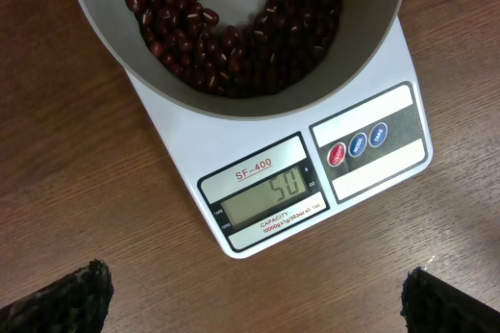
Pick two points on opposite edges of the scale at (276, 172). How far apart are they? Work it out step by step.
True size: about 15.5 cm
Edge pixels: (177, 168), (423, 111)
Size in pixels = sqrt((423 - 177)^2 + (168 - 111)^2) = 253 px
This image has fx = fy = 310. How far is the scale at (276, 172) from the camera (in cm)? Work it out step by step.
Distance = focal length * true size / size in pixels = 310 * 15.5 / 253 = 19.0 cm
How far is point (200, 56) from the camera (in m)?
0.18
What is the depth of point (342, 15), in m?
0.17
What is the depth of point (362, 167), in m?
0.20
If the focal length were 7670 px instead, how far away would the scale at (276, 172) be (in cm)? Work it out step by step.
Distance = focal length * true size / size in pixels = 7670 * 15.5 / 253 = 469.9 cm
